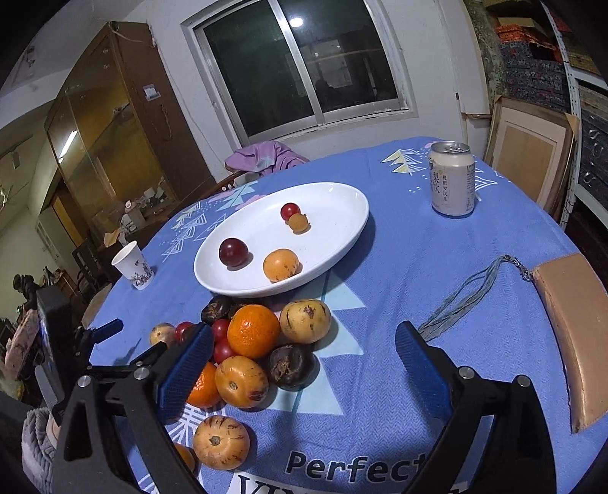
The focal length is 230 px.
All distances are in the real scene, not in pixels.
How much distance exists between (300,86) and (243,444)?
5.186 ft

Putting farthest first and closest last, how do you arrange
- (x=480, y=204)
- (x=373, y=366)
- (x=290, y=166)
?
(x=290, y=166)
(x=480, y=204)
(x=373, y=366)

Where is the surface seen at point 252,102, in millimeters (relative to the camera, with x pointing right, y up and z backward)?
(-351, 1036, -1266)

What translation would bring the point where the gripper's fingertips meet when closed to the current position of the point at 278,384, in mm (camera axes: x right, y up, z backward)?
(-23, -62, -36)

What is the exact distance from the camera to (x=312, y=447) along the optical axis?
127 mm

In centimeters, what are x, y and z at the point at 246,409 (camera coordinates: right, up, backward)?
(-5.1, -12.8, -16.6)

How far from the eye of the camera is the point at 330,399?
6.04 inches

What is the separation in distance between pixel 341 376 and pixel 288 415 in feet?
0.17

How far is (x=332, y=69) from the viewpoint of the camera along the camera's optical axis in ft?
3.46

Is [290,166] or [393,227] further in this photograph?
[290,166]

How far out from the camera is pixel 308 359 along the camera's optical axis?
0.17 metres

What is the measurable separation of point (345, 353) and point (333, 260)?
0.09m

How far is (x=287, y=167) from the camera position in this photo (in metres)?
1.01

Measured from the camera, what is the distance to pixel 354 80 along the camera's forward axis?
108.4 centimetres

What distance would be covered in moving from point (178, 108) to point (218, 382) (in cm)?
162.6

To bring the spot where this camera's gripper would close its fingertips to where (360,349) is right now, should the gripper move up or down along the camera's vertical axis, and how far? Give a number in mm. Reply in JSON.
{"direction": "down", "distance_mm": 37}

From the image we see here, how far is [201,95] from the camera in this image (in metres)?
1.10

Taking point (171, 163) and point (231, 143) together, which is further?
point (231, 143)

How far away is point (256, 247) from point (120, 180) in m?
1.57

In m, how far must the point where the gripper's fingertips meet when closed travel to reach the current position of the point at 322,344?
0.08

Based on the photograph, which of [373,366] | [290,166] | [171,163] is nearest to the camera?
[373,366]

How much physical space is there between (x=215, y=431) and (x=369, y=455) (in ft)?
0.35

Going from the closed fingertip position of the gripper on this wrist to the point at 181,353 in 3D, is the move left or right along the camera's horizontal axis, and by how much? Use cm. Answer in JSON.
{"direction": "left", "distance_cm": 5.1}

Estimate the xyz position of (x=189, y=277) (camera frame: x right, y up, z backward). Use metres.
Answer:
(-0.197, -0.031, -0.360)

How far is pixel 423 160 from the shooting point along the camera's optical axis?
0.41m

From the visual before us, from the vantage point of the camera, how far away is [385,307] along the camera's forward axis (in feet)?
0.66

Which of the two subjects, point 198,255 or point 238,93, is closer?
point 198,255
